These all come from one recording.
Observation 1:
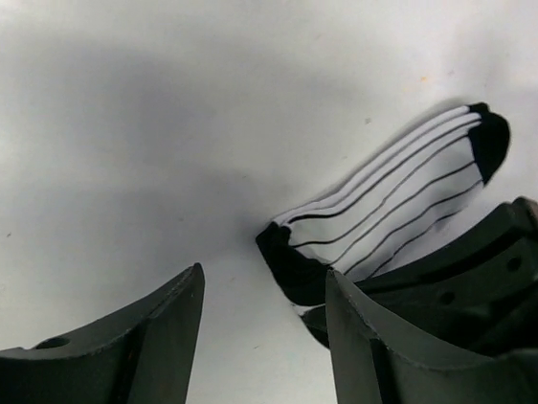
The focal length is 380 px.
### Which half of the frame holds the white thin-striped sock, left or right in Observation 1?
Right.

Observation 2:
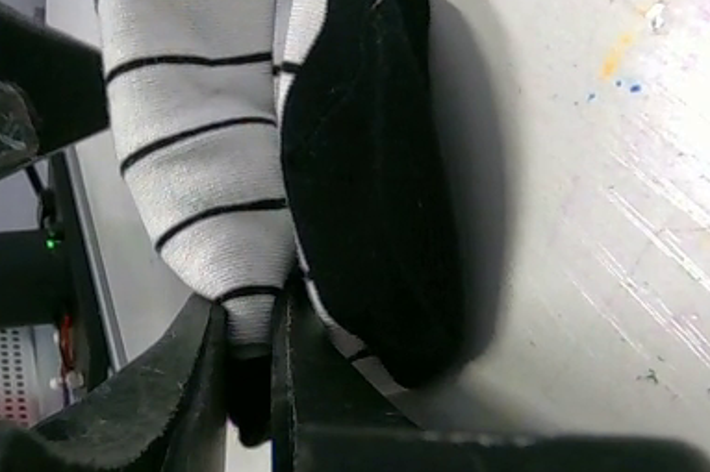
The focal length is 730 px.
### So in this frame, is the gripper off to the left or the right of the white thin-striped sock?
Right.

